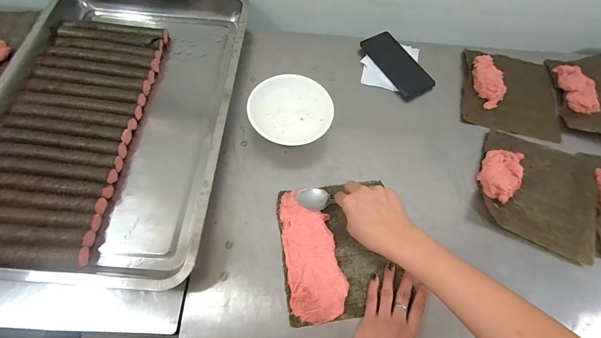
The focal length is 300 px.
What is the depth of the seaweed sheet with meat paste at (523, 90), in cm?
60.7
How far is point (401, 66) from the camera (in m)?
0.628
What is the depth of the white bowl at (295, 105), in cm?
53.4
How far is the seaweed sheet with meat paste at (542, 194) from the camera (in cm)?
51.2
